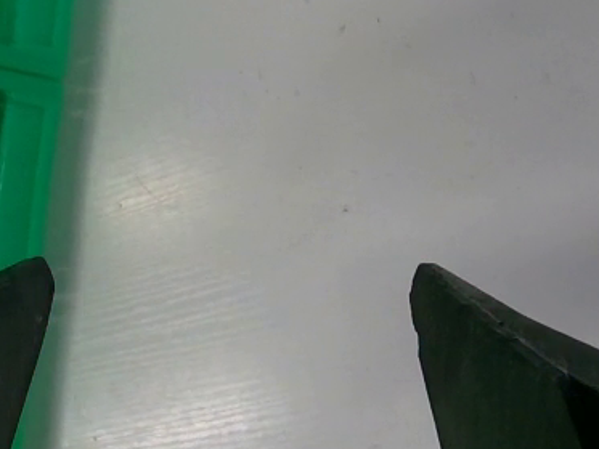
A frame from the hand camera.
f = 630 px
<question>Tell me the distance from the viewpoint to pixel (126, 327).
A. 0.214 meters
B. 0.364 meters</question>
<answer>B</answer>
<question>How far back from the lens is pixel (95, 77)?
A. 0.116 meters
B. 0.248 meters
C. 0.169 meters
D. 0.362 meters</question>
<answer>D</answer>
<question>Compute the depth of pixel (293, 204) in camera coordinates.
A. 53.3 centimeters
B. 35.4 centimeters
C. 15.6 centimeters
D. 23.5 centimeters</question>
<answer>B</answer>
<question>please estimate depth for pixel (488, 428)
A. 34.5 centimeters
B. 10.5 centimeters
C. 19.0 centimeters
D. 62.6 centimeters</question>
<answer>B</answer>
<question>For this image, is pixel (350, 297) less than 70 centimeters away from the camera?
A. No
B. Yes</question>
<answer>B</answer>
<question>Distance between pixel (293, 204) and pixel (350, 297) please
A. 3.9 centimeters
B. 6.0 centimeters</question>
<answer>B</answer>
